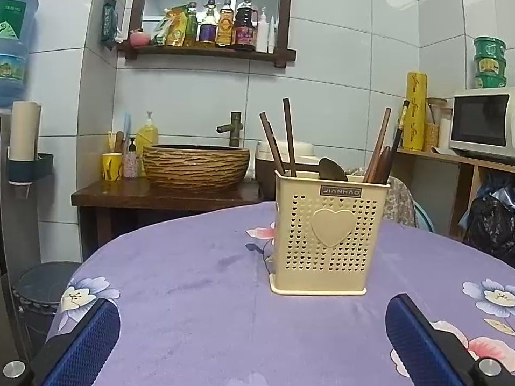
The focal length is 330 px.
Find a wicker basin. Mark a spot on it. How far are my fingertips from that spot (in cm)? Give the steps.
Where the fingertips would meet: pixel (252, 291), depth ≈ 13.1 cm
Wicker basin: pixel (196, 164), depth ≈ 101.1 cm
Ahead = object depth − fingertip depth = 101.1 − 13.1 = 88.0 cm
Right of the fingertips ≈ -17.6 cm
Down from the fingertips ≈ -16.0 cm
Total distance = √(ahead² + right² + down²) = √(88.0² + (-17.6)² + (-16.0)²) = 91.2 cm
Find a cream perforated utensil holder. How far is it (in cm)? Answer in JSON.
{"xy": [327, 234], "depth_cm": 40.5}
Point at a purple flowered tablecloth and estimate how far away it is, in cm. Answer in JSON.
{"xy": [209, 328], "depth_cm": 33.3}
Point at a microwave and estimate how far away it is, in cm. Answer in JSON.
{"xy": [500, 124], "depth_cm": 88.1}
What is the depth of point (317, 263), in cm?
41.7
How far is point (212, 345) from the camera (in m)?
0.303
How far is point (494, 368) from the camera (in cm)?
6.0
